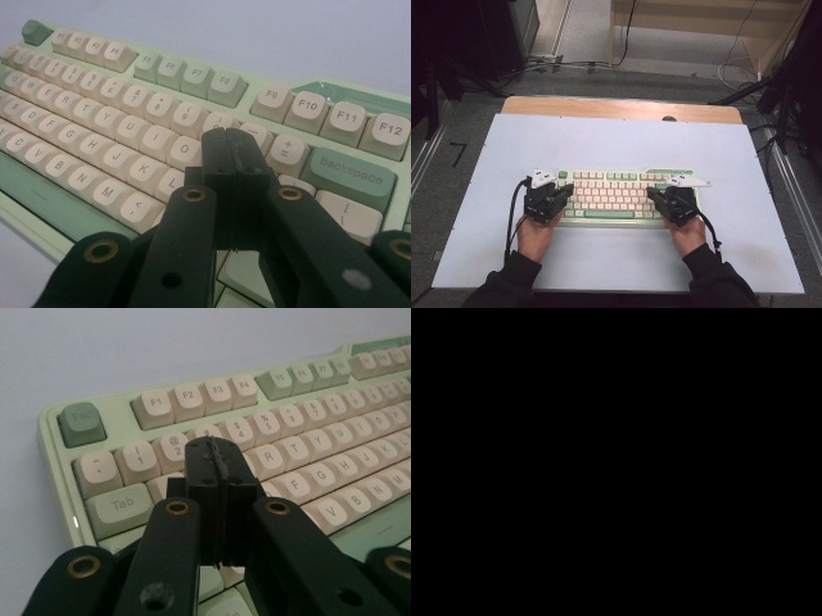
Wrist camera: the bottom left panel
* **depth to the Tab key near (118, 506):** 12.2 centimetres
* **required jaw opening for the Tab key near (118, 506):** 1.7 centimetres
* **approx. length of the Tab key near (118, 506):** 2.6 centimetres
